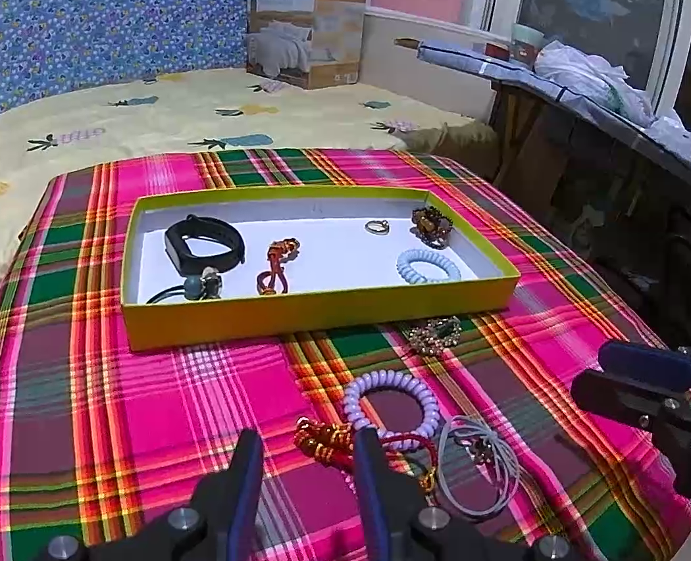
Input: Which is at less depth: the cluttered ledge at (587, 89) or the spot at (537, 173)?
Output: the cluttered ledge at (587, 89)
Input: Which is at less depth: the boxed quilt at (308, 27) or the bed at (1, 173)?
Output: the bed
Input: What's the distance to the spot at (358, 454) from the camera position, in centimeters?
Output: 10.5 centimeters
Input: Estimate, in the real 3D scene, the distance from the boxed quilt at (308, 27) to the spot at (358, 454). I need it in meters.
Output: 1.537 meters
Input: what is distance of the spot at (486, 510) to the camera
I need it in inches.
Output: 6.4 inches
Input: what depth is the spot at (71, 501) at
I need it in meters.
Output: 0.129 meters
